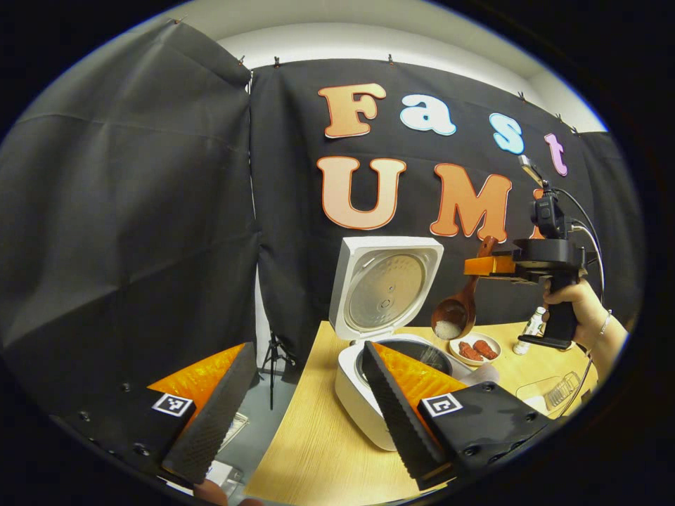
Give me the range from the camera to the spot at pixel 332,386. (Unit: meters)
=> The depth is 0.474 m.
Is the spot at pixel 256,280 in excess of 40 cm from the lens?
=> yes
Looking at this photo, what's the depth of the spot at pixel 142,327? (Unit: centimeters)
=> Looks like 35.2 cm.
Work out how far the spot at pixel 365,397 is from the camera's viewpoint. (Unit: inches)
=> The depth is 11.8 in.
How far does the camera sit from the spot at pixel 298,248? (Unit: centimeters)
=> Maybe 96.3 cm.
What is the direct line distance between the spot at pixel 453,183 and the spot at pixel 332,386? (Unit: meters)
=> roughly 0.871 m
